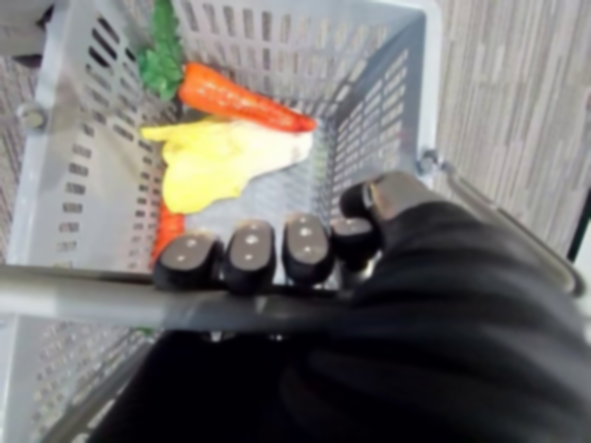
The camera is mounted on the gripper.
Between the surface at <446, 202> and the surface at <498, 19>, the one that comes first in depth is the surface at <446, 202>.
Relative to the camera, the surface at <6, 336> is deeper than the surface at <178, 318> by 6 cm.
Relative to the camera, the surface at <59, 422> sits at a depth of 19 cm.
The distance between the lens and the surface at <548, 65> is 77 cm.
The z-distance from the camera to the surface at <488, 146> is 78 cm.
